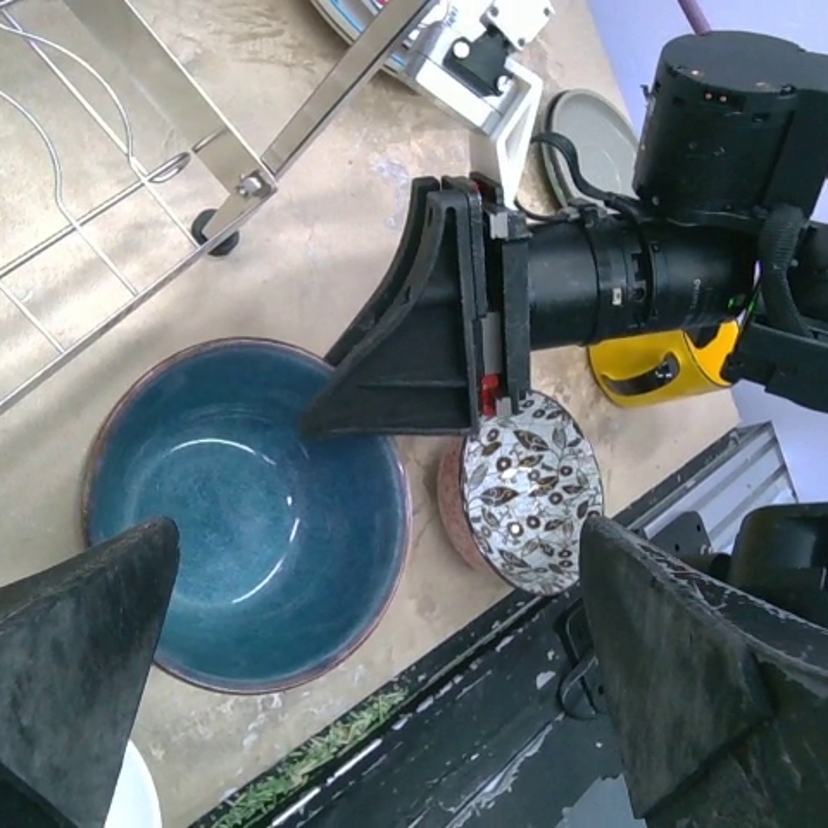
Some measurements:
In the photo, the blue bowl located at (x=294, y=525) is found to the left of the gripper.
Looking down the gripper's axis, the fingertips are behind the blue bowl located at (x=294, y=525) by 10.1 centimetres.
